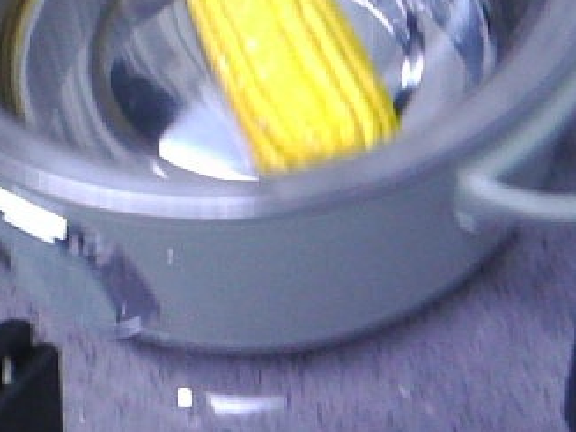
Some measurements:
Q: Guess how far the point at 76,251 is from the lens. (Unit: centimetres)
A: 23.4 cm
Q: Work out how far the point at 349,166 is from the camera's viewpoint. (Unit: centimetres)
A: 22.0 cm
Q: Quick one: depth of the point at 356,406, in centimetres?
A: 32.8 cm
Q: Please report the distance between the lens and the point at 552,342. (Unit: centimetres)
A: 33.6 cm
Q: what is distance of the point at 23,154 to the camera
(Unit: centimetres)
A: 22.4 cm
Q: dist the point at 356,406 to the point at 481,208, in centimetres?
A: 12.3 cm
